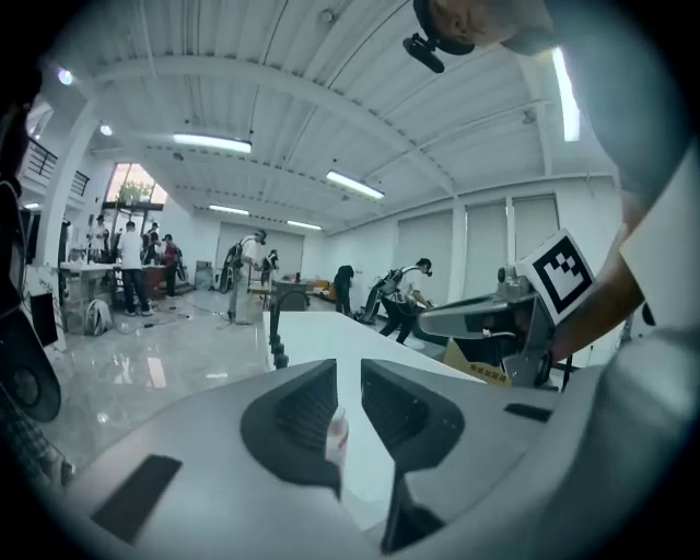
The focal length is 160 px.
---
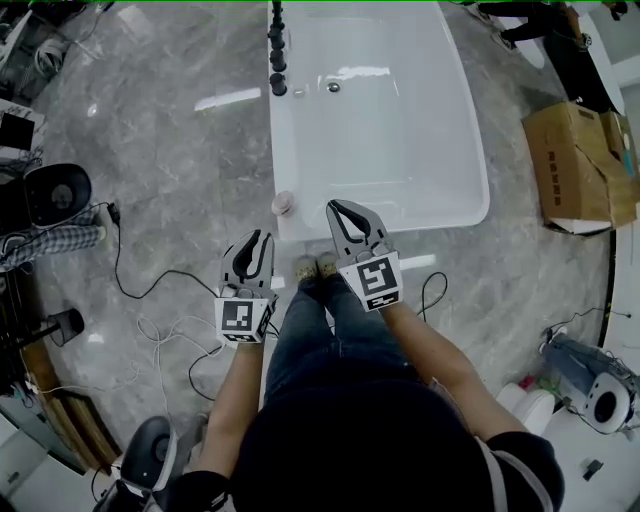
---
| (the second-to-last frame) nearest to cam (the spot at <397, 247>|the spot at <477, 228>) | The spot at <477, 228>. |
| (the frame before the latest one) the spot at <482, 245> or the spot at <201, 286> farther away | The spot at <201, 286>. |
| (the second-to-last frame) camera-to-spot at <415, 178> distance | 9.3 ft. |
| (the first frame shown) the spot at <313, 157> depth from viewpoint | 8.4 ft. |
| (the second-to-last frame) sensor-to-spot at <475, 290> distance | 8.8 ft. |
